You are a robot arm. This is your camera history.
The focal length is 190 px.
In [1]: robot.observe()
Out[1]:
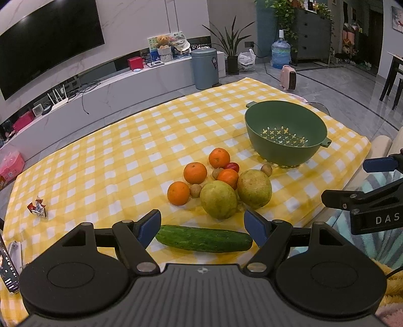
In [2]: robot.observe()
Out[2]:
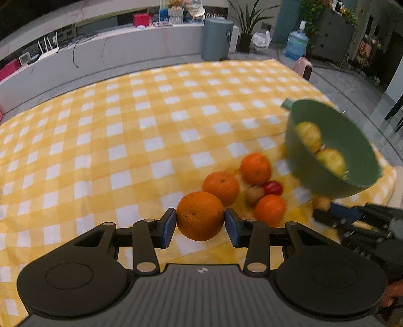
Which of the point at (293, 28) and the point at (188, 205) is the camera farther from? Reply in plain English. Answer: In terms of distance to the camera, between the point at (293, 28) and the point at (188, 205) the larger belongs to the point at (293, 28).
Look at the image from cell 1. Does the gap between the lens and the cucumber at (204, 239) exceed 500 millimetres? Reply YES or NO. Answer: NO
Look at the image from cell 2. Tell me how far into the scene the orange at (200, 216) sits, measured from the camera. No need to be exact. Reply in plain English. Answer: The camera is separated from the orange at (200, 216) by 143 millimetres.
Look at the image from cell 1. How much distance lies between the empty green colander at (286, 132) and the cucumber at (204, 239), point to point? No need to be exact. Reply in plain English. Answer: Measured point to point, the empty green colander at (286, 132) and the cucumber at (204, 239) are 365 millimetres apart.
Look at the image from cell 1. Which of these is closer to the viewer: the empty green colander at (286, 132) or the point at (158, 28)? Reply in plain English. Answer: Of the empty green colander at (286, 132) and the point at (158, 28), the one in front from the camera's view is the empty green colander at (286, 132).
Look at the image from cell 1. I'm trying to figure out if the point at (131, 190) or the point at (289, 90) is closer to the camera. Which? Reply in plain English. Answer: Between the point at (131, 190) and the point at (289, 90), the one more in the foreground is the point at (131, 190).
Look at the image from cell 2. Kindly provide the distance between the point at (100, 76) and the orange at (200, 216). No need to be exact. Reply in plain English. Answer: The orange at (200, 216) lies at a distance from the point at (100, 76) of about 1597 millimetres.
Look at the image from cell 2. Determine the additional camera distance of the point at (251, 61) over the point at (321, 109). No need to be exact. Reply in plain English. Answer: The point at (251, 61) is more remote from the camera than the point at (321, 109) by 265 millimetres.
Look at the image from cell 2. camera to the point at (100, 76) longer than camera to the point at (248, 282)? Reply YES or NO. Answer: YES
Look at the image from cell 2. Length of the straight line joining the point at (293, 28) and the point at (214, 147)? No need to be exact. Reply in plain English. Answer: From the point at (293, 28) to the point at (214, 147) it is 2803 millimetres.
